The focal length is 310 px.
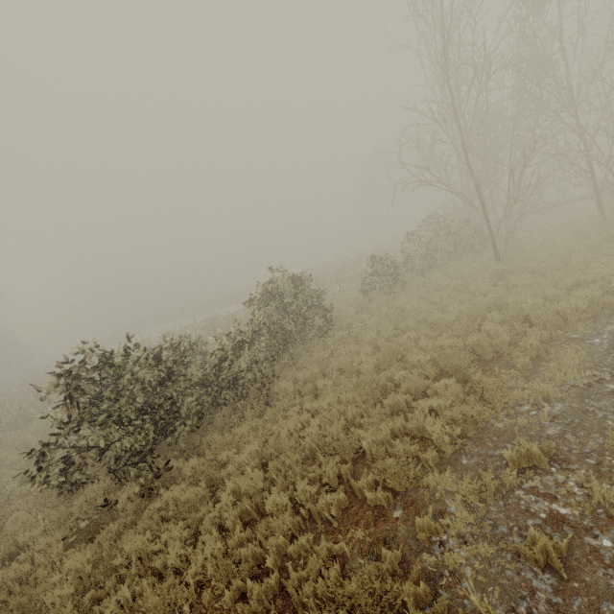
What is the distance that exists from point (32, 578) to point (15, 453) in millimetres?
9703

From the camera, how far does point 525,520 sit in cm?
390

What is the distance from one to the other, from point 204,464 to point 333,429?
307 centimetres

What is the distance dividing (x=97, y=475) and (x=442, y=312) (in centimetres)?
1132

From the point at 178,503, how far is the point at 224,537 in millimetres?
1509

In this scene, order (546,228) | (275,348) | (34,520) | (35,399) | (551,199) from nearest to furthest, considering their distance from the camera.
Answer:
(34,520) → (275,348) → (546,228) → (35,399) → (551,199)

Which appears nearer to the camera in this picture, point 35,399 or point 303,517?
point 303,517

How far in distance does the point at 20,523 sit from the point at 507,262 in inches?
739

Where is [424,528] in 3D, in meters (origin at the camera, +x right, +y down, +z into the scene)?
(1.58, 2.97, 4.12)

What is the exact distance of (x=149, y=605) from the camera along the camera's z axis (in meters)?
4.04

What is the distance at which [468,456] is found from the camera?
513 cm

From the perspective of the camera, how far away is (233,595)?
13.9 ft

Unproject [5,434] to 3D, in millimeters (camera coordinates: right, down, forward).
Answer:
(-15410, 6492, 15680)

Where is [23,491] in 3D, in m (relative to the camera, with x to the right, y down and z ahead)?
(-8.53, 5.56, 9.24)

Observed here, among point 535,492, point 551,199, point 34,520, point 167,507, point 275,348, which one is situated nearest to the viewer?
point 535,492

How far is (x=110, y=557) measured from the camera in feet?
17.4

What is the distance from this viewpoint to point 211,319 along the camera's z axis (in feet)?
72.7

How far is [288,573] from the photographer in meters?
4.34

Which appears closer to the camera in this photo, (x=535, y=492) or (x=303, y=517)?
(x=535, y=492)

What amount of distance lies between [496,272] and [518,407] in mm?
8029

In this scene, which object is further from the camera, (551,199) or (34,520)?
(551,199)

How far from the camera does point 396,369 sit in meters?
8.34

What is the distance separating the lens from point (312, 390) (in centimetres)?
917
